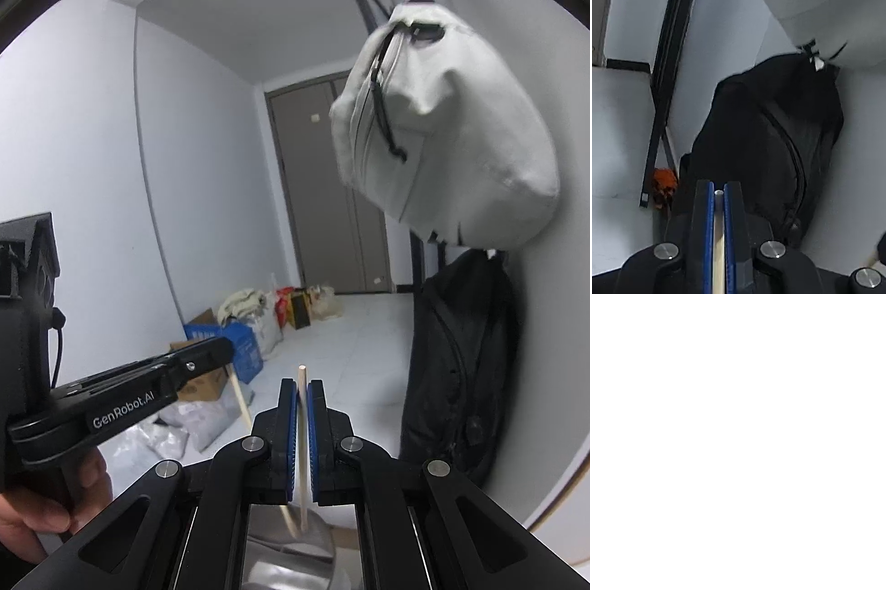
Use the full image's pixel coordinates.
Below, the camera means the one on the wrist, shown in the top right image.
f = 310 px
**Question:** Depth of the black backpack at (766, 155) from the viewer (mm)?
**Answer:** 368

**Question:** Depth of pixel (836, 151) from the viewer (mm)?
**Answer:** 442

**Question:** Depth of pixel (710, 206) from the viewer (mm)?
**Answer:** 100

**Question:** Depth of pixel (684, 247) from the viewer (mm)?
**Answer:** 82

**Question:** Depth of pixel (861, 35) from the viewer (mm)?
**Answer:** 275

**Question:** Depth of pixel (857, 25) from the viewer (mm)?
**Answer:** 268

